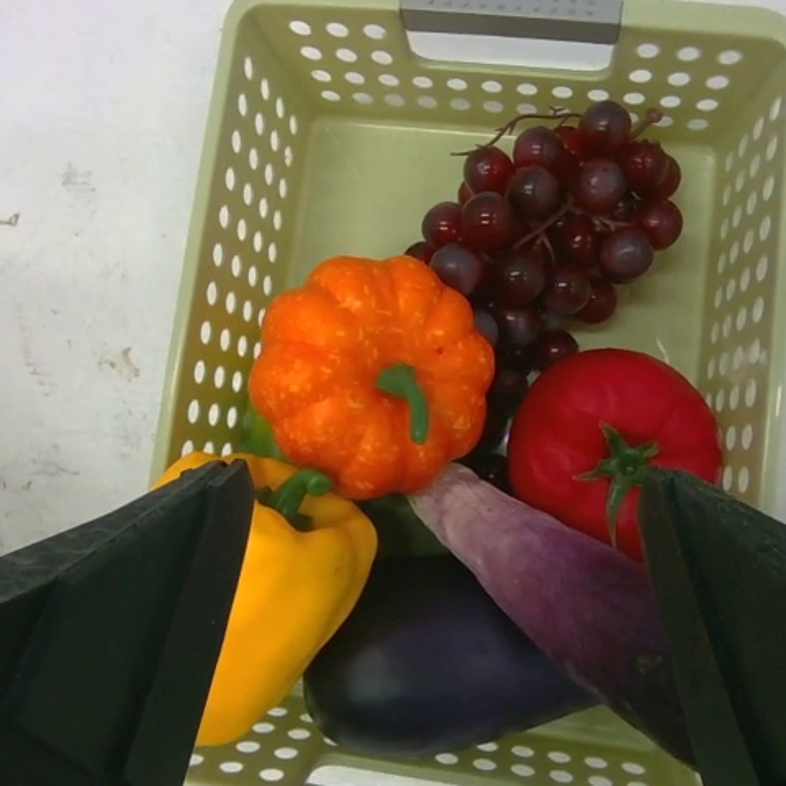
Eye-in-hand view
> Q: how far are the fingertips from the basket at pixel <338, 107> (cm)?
23.9
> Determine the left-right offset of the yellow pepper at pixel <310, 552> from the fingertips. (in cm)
left by 4.0
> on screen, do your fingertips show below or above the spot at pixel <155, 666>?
above
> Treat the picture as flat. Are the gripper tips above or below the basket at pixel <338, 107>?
below
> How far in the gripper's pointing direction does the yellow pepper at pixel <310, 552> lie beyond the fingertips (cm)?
1.5
